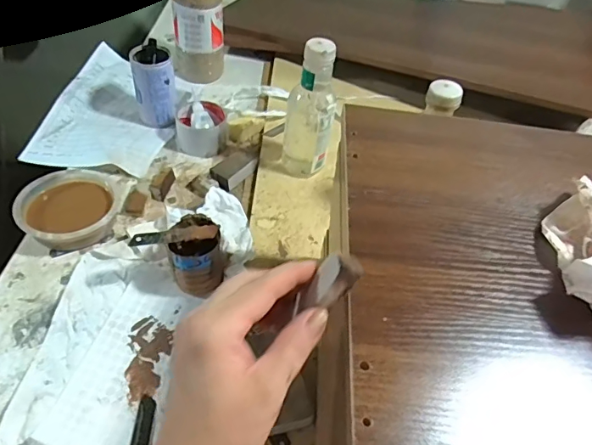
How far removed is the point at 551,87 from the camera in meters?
0.915

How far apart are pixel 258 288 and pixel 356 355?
6.8 cm

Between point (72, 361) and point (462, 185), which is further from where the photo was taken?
point (72, 361)

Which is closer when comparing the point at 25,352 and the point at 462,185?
the point at 462,185

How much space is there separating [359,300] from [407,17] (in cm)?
101.0

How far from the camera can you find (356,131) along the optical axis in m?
0.428

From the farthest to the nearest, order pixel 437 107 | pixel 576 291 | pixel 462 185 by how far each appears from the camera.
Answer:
pixel 437 107
pixel 462 185
pixel 576 291

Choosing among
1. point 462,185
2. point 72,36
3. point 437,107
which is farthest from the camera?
point 72,36

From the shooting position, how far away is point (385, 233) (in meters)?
0.342

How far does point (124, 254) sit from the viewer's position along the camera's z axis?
617 mm

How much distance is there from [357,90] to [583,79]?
1.360 feet

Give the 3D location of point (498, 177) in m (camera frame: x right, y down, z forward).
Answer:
(0.171, -0.038, 0.403)

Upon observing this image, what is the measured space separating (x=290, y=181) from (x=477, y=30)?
0.626 m

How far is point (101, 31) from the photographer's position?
1615mm

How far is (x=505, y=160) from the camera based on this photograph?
1.379ft

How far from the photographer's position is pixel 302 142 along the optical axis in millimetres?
716

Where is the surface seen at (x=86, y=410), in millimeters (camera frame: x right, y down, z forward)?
(-211, 189, 479)

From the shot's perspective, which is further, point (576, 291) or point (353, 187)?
point (353, 187)

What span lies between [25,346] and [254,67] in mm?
666

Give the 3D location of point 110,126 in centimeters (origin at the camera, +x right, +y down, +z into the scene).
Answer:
(-31.2, -16.2, 80.2)

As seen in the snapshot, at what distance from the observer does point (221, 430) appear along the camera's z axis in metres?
0.238

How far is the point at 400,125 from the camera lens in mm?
440

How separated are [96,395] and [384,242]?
0.352m
